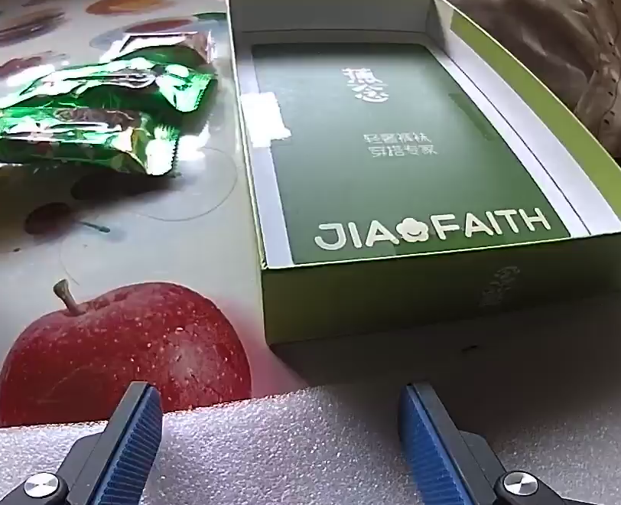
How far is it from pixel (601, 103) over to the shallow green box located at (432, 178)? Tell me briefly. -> The distance of pixel (601, 103) from the shallow green box located at (432, 178) is about 49 cm.
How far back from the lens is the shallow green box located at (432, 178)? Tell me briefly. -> From the lens, the shallow green box located at (432, 178) is about 20 cm away.
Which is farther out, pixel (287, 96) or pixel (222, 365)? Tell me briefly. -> Of pixel (287, 96) and pixel (222, 365), the camera is farther from pixel (287, 96).
